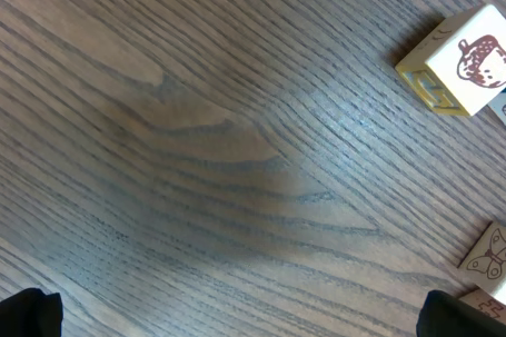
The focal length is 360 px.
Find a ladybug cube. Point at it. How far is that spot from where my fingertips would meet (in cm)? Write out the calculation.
Where the fingertips would meet: at (221, 311), depth ≈ 9.5 cm
Ladybug cube: at (473, 56), depth ≈ 13.8 cm
Forward = object depth − fingertip depth = 13.8 − 9.5 = 4.3 cm
Right of the fingertips ≈ 9.7 cm
Down from the fingertips ≈ -8.3 cm
Distance = √(forward² + right² + down²) = √(4.3² + 9.7² + (-8.3)²) = 13.5 cm
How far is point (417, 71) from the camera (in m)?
0.151
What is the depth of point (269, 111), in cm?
17.5
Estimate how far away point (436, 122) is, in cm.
17.4
